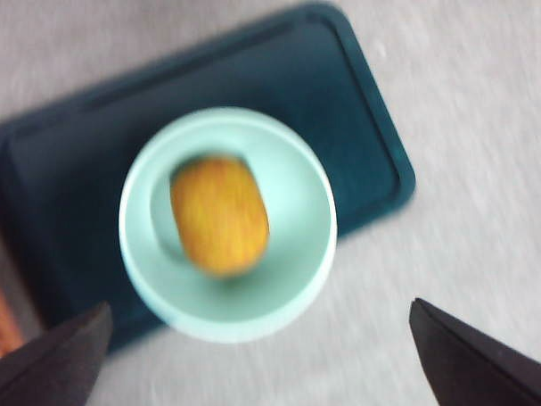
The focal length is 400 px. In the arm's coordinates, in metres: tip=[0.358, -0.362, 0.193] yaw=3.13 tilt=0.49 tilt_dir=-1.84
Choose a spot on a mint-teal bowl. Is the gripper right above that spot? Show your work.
Mint-teal bowl: at (239, 316)
Where the gripper would land: (234, 284)
Error right in the image ≈ 0.001 m
Error up in the image ≈ -0.017 m
Image right, in the arm's axes = (cos(yaw), sin(yaw)) = (cos(3.13), sin(3.13)) = (-1.000, 0.012)
Image up, in the arm's axes = (-sin(yaw), cos(yaw)) = (-0.012, -1.000)
Move = error right * image right + error up * image up = 0.001 * (-1.000, 0.012) + (-0.017) * (-0.012, -1.000) = (-0.001, 0.017) m
Target = tip + move = (0.358, -0.362) + (-0.001, 0.017) = (0.357, -0.345) m
Length of the move = sqrt((-0.001)^2 + 0.017^2) = 0.017 m
Lined up (within 0.02 m)? 0.017 < 0.02, so yes
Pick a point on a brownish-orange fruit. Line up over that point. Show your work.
Brownish-orange fruit: at (218, 214)
Where the gripper would land: (234, 284)
Error right in the image ≈ -0.011 m
Error up in the image ≈ 0.043 m
Image right, in the arm's axes = (cos(yaw), sin(yaw)) = (cos(3.13), sin(3.13)) = (-1.000, 0.012)
Image up, in the arm's axes = (-sin(yaw), cos(yaw)) = (-0.012, -1.000)
Move = error right * image right + error up * image up = -0.011 * (-1.000, 0.012) + 0.043 * (-0.012, -1.000) = (0.010, -0.043) m
Target = tip + move = (0.358, -0.362) + (0.010, -0.043) = (0.368, -0.405) m
Length of the move = sqrt(0.010^2 + (-0.043)^2) = 0.044 m
Lined up already (within 0.02 m)? 0.044 >= 0.02, so no
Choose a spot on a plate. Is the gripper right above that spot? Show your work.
Plate: at (327, 107)
Where the gripper would land: (234, 284)
Error right in the image ≈ 0.070 m
Error up in the image ≈ 0.127 m
Image right, in the arm's axes = (cos(yaw), sin(yaw)) = (cos(3.13), sin(3.13)) = (-1.000, 0.012)
Image up, in the arm's axes = (-sin(yaw), cos(yaw)) = (-0.012, -1.000)
Move = error right * image right + error up * image up = 0.070 * (-1.000, 0.012) + 0.127 * (-0.012, -1.000) = (-0.072, -0.126) m
Target = tip + move = (0.358, -0.362) + (-0.072, -0.126) = (0.286, -0.488) m
Length of the move = sqrt((-0.072)^2 + (-0.126)^2) = 0.145 m
Lined up (within 0.02 m)? 0.145 >= 0.02, so no
